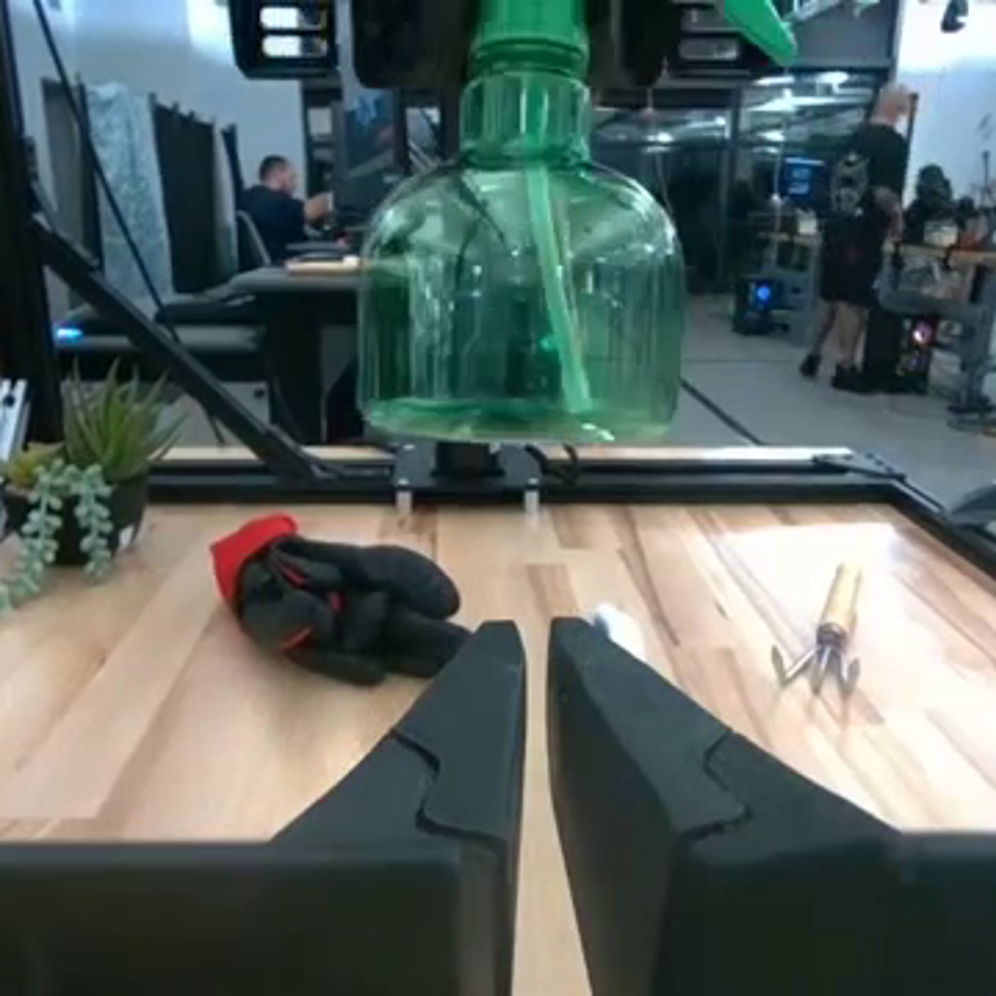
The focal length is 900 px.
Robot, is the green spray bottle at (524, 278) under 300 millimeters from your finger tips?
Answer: yes
